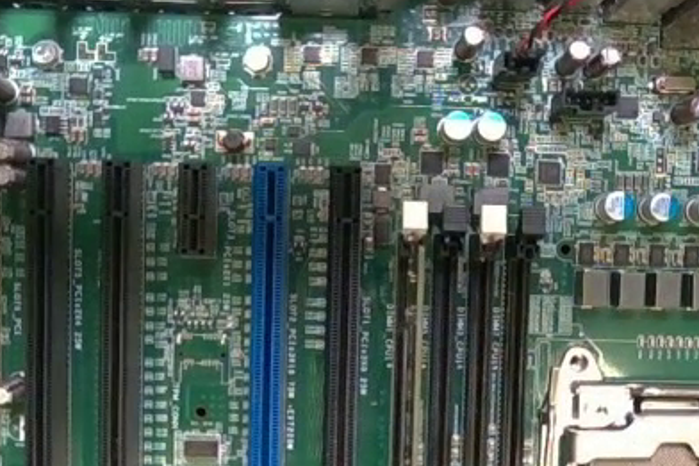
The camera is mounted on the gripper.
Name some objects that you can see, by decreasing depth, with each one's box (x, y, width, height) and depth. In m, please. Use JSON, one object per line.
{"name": "black RAM slot", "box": [177, 161, 41, 96], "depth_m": 0.192}
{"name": "cylindrical capacitor", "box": [555, 39, 37, 38], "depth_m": 0.189}
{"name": "cylindrical capacitor", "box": [583, 46, 39, 33], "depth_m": 0.189}
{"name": "cylindrical capacitor", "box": [453, 25, 34, 37], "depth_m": 0.188}

